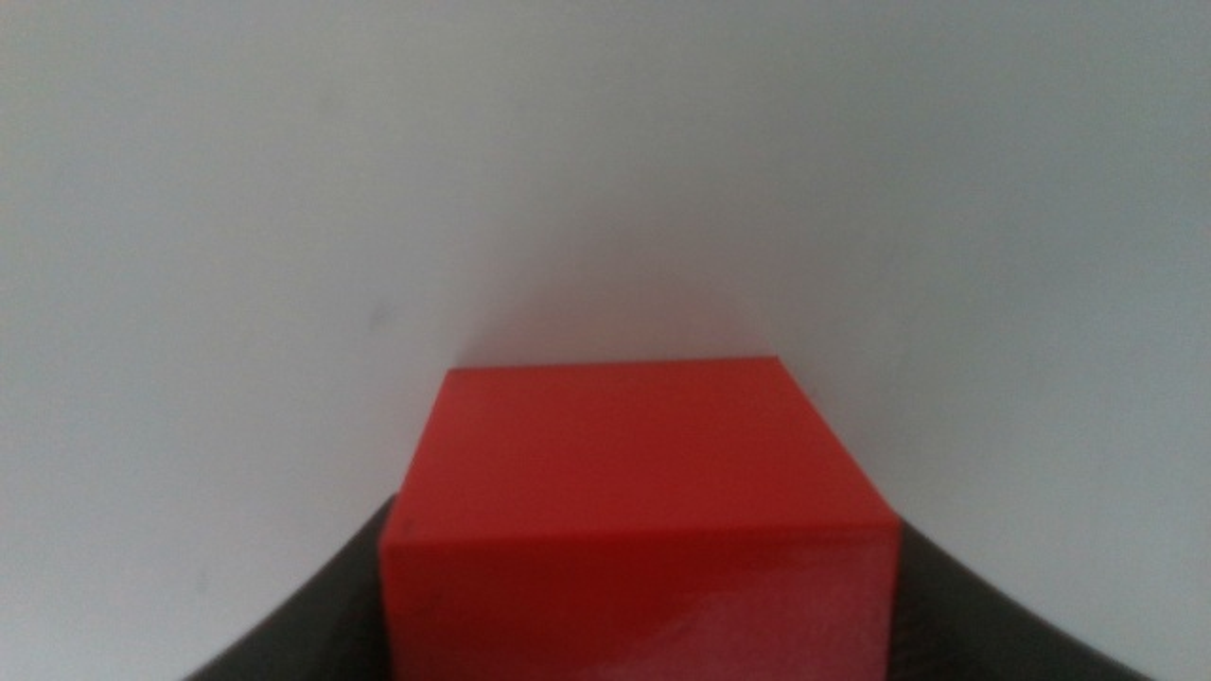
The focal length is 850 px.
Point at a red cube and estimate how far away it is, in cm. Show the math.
Pixel: (640, 532)
Edges: (390, 519), (897, 519)
Size in the image = 897 - 390 = 507 px
Actual size: about 5.3 cm
Depth = focal length * actual size / size in the image = 850 * 5.3 / 507 = 8.9 cm
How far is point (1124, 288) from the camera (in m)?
0.136
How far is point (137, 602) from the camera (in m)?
0.140
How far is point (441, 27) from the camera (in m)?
0.119
